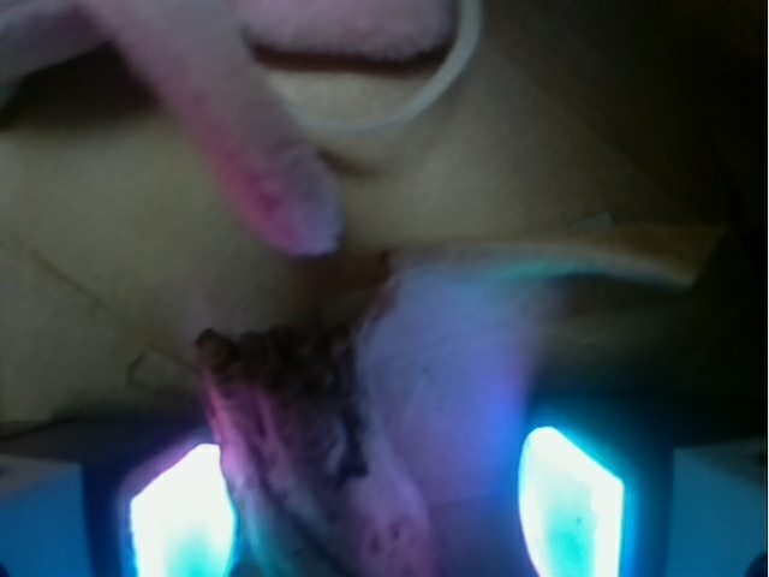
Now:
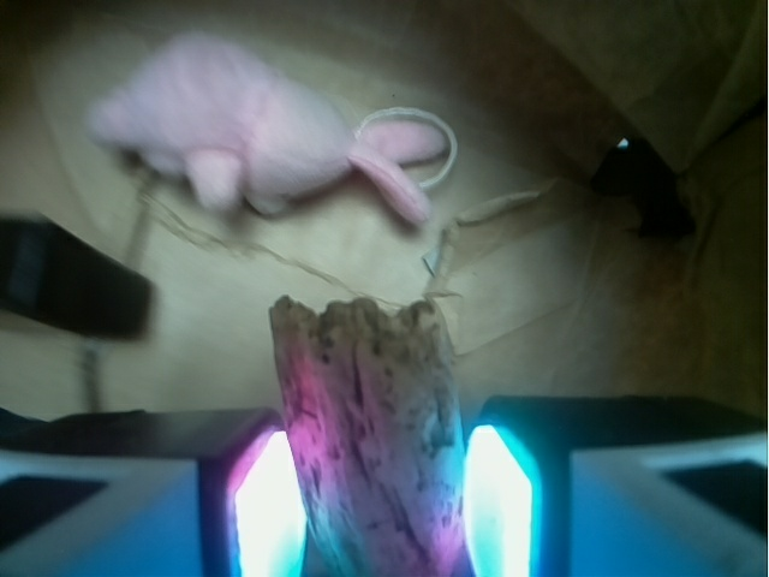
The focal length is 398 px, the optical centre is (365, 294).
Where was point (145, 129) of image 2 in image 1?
out of view
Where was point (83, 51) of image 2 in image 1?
out of view
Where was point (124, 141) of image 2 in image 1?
out of view
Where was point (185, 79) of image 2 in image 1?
out of view
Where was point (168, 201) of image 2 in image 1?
out of view
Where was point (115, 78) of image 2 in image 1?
out of view
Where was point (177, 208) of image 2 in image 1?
out of view
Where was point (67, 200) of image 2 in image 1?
out of view
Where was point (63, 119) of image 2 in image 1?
out of view
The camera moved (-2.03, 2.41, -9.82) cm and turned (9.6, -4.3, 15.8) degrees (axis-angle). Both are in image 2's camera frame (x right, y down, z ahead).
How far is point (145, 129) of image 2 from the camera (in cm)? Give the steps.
Same point in image 1: out of view, so can't triangulate
Depth ≈ 10.3 cm
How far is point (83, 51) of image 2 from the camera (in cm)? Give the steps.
Same point in image 1: out of view, so can't triangulate
Depth ≈ 13.0 cm
